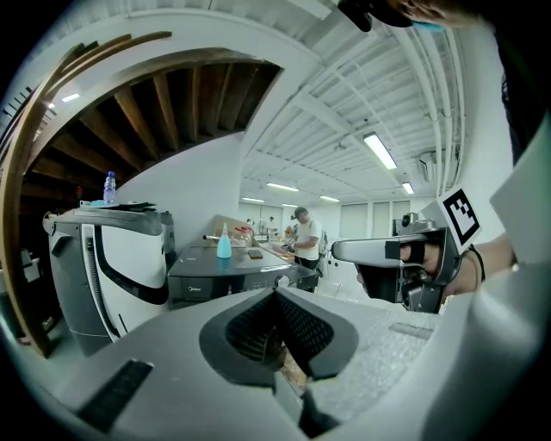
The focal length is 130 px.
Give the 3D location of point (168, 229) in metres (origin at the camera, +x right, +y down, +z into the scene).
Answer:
(-1.105, 0.087, 1.135)

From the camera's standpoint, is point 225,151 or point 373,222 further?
point 373,222

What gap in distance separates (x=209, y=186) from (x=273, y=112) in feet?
4.267

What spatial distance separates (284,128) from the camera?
1892 mm

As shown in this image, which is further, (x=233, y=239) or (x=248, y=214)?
(x=248, y=214)

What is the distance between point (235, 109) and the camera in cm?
126.8

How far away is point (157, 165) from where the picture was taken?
4.251 ft

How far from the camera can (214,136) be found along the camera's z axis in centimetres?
161.0

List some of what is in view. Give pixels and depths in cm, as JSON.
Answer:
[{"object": "machine", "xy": [232, 276], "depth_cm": 49.0}]

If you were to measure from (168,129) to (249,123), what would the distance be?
111.4 cm

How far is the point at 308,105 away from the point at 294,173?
2497 millimetres

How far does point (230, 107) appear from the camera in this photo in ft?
3.987

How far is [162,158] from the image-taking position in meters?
1.301

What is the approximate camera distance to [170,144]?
1.197 m

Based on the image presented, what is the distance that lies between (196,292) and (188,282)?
0.050 m

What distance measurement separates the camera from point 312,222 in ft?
5.934

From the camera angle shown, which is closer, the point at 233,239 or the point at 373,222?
the point at 233,239

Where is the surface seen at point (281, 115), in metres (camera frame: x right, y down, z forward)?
(0.093, -1.299, 1.342)
